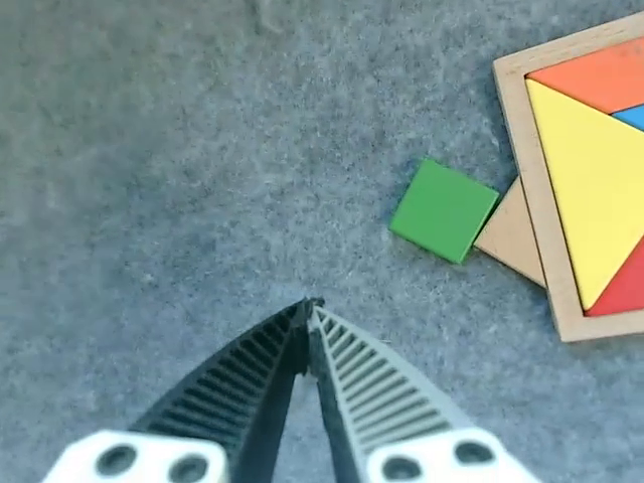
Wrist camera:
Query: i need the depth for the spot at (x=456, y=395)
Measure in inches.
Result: 8.1 inches
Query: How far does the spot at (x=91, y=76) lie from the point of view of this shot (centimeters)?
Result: 26.1 centimeters
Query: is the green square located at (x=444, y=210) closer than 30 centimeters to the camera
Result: yes
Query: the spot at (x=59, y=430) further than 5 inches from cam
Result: yes
